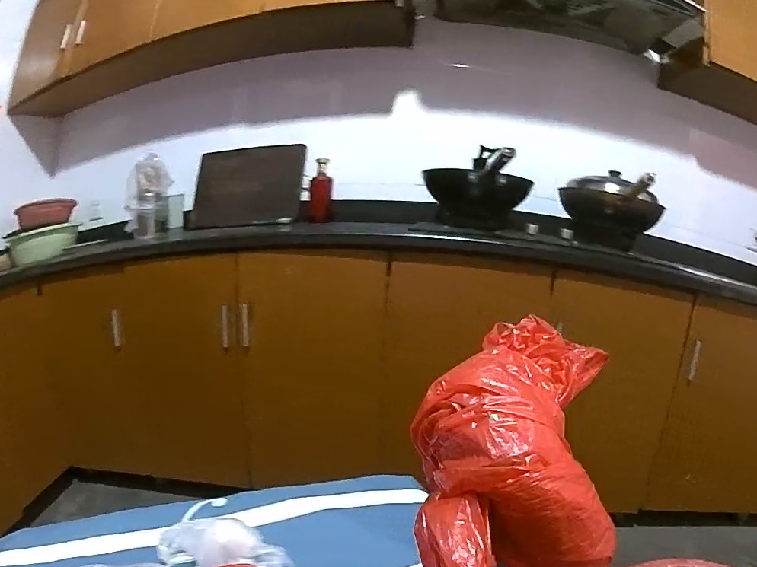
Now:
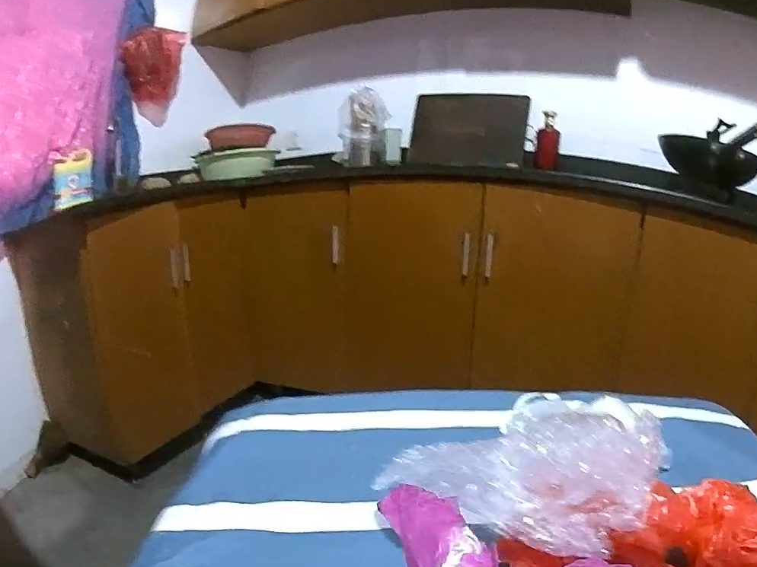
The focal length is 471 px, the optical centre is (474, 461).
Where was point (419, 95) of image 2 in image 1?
[203, 154]
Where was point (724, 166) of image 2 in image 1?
[487, 193]
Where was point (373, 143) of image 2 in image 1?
[158, 212]
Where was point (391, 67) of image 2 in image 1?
[182, 126]
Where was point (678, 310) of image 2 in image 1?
[436, 352]
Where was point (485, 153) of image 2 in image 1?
[262, 209]
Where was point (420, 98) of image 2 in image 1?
[204, 158]
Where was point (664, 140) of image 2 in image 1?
[426, 175]
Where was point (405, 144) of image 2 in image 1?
[188, 207]
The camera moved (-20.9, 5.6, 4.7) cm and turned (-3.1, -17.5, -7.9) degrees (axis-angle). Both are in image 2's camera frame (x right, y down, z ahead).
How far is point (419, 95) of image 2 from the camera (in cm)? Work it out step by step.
Same point in image 1: (203, 154)
Lens distortion: too large to triangulate
Estimated depth: about 132.2 cm
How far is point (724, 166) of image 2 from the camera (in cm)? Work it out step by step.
Same point in image 1: (487, 193)
Lens distortion: too large to triangulate
Estimated depth: about 93.0 cm
